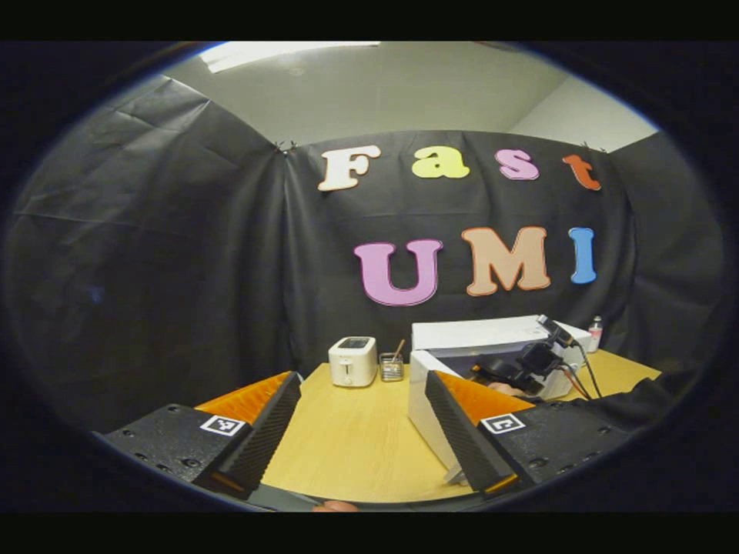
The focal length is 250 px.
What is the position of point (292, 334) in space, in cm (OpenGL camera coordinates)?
(-31.1, -26.4, -93.9)

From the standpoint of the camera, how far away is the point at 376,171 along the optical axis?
905 mm

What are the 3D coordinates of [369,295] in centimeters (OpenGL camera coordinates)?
(-0.1, -7.9, -90.6)

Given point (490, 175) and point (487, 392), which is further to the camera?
point (490, 175)

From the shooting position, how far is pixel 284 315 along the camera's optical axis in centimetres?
95.7

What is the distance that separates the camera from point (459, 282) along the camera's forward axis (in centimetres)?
85.8

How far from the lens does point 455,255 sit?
86.8 cm

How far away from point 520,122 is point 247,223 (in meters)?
1.486

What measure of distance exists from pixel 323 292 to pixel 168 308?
0.568 meters

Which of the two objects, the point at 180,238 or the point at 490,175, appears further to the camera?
the point at 490,175

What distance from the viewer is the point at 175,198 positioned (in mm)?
514

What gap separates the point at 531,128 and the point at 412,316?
1.296 metres

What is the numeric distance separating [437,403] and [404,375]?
731 mm

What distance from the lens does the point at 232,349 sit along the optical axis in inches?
27.26

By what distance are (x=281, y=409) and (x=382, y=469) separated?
40.9 centimetres

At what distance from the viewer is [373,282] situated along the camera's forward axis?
902 mm

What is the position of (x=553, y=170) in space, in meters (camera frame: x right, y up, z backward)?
(0.819, 0.545, -0.765)

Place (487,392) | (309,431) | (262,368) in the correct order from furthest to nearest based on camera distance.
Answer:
(262,368) > (309,431) > (487,392)

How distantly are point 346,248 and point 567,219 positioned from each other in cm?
92.3

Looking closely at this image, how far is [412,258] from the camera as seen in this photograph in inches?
35.20

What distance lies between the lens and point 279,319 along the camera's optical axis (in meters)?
0.931

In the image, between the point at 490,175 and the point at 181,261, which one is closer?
the point at 181,261

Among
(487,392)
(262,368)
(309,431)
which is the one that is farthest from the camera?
(262,368)
